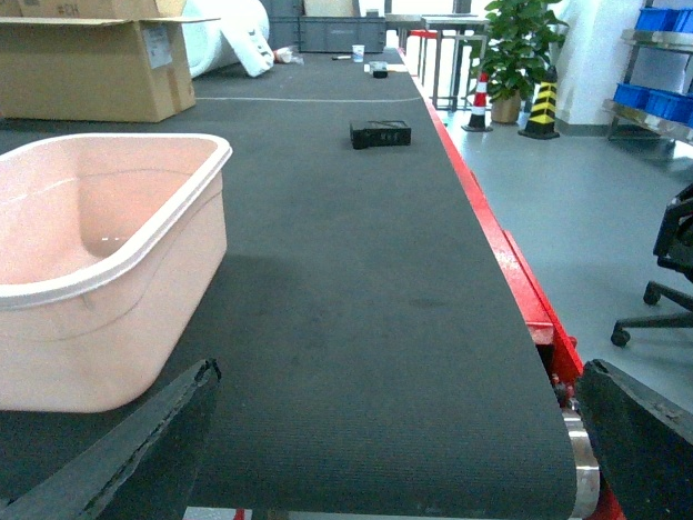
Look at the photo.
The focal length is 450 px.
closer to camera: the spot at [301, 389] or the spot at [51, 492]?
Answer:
The spot at [51, 492].
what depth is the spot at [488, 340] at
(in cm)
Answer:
43.4 cm.
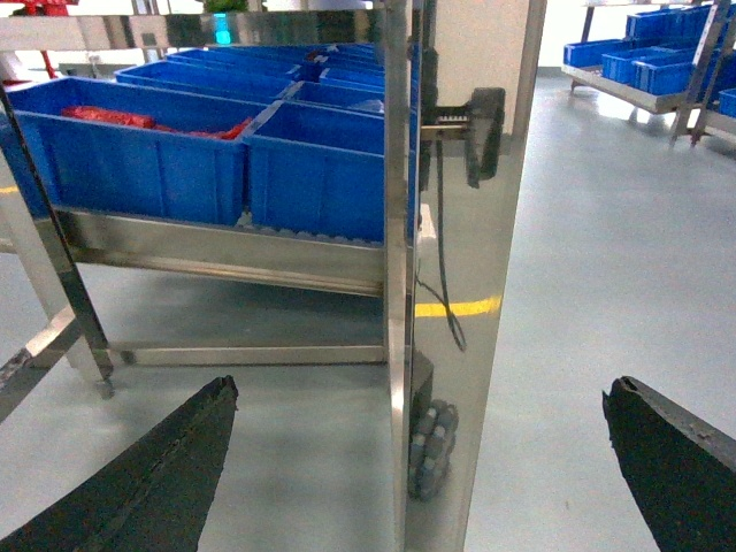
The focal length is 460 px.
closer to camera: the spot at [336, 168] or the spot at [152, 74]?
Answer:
The spot at [336, 168].
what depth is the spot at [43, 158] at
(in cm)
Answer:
80.2 cm.
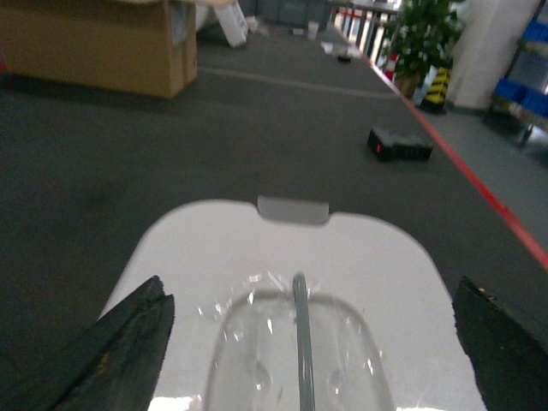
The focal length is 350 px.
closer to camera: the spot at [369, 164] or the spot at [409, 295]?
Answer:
The spot at [409, 295].
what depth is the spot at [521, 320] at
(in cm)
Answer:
7.9 cm.
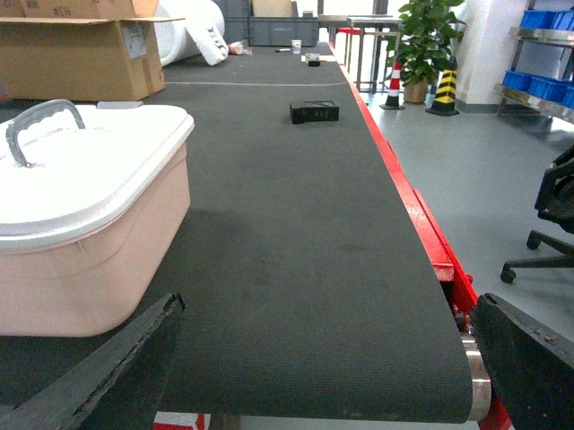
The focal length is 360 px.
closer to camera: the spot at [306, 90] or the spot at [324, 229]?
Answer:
The spot at [324, 229].
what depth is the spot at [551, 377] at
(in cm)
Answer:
7.4 cm.
